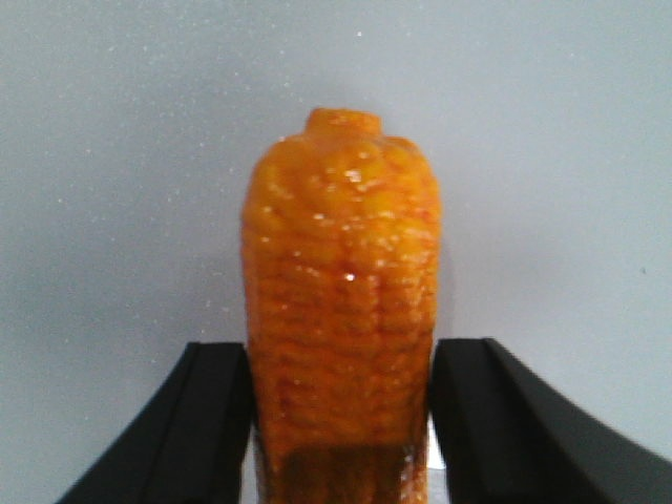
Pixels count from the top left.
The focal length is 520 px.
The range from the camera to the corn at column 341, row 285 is 99 mm.
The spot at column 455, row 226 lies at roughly 146 mm from the camera.
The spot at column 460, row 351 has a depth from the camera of 106 mm.
